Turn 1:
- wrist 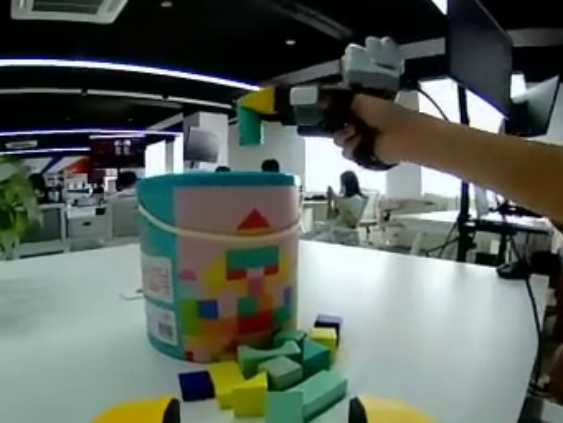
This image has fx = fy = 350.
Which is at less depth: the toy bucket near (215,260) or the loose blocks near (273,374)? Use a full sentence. Depth-wise, of the toy bucket near (215,260) and the loose blocks near (273,374), the nearer is the loose blocks.
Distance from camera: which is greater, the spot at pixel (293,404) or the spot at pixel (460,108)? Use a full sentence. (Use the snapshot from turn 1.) Between the spot at pixel (293,404) and the spot at pixel (460,108), the one lying at greater depth is the spot at pixel (460,108).
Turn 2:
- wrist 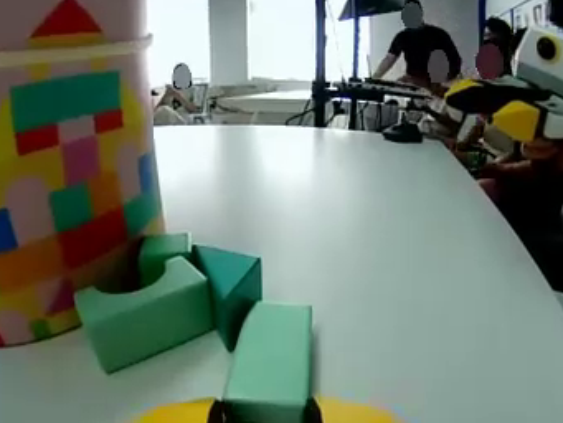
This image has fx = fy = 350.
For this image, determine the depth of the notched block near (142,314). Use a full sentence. From the viewpoint of this photo, the notched block near (142,314) is 13.4 cm away.
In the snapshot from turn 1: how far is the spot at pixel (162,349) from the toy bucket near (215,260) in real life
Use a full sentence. The vector from the toy bucket near (215,260) to the spot at pixel (162,349) has a length of 13.3 cm.
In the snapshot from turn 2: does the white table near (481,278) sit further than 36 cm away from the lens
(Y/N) N.
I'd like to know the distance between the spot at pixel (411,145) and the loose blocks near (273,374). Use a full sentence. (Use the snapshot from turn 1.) The estimated distance from the loose blocks near (273,374) to the spot at pixel (411,145) is 26.4 cm.
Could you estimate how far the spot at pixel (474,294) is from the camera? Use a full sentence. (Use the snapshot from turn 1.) The distance from the camera to the spot at pixel (474,294) is 57.4 cm.
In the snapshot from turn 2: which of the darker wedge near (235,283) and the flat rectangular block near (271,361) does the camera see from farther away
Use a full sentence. Comparing the flat rectangular block near (271,361) and the darker wedge near (235,283), the more distant object is the darker wedge.
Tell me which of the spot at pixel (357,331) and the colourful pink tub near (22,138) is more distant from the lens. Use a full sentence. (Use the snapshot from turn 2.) Of the spot at pixel (357,331) and the colourful pink tub near (22,138), the camera is farther from the spot at pixel (357,331).
